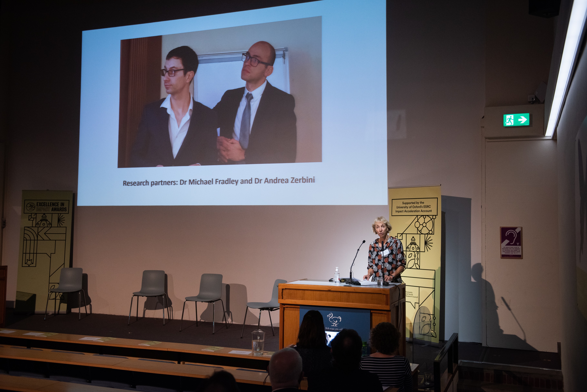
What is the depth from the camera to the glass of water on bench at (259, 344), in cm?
368.8
